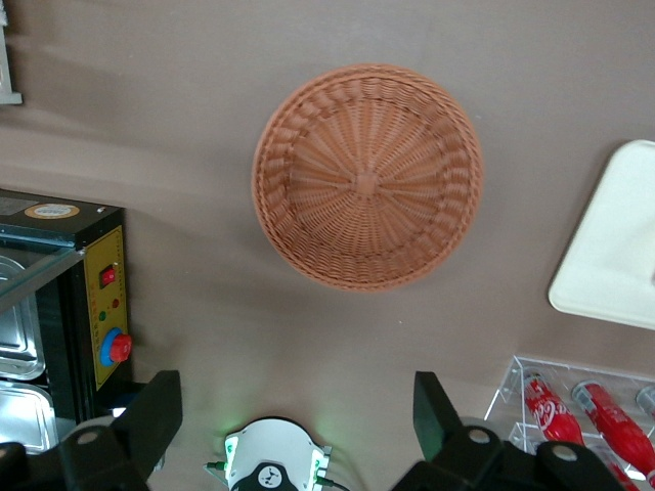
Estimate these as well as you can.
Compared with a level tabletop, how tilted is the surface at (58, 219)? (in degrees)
90 deg
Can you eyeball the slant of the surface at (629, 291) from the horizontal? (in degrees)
0 deg
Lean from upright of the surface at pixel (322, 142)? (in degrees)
89 deg
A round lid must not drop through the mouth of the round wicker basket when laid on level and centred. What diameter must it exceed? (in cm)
27.4 centimeters
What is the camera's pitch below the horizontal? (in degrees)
68 deg
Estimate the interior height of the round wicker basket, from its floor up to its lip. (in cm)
4.5 centimeters
